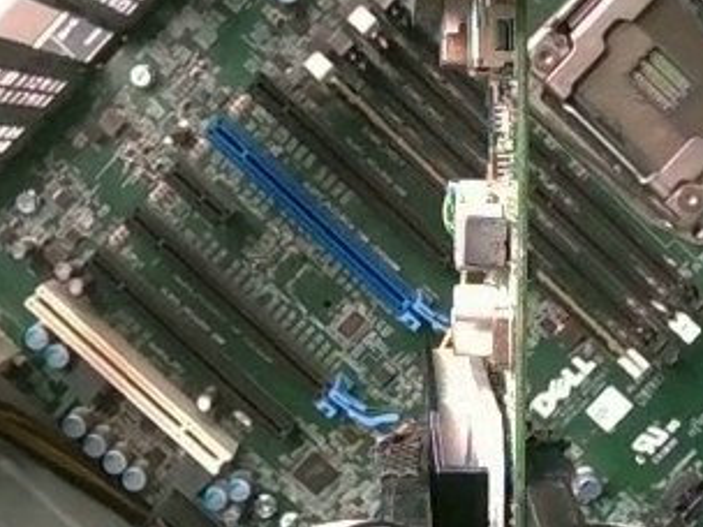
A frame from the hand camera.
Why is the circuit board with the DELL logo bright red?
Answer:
The board with the DELL logo is actually green, not red.
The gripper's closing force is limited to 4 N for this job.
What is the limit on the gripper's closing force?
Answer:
The gripper's closing force is limited to 4 N.
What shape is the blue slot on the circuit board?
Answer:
Long, narrow rectangle
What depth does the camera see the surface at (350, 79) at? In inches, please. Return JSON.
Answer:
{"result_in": 11.9}
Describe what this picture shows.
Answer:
It shows a close-up of a green computer motherboard with several long expansion slots, memory slots and part of a processor socket, with another circuit board seen edge-on in front of it.
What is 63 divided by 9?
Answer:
63 divided by 9 is 7.
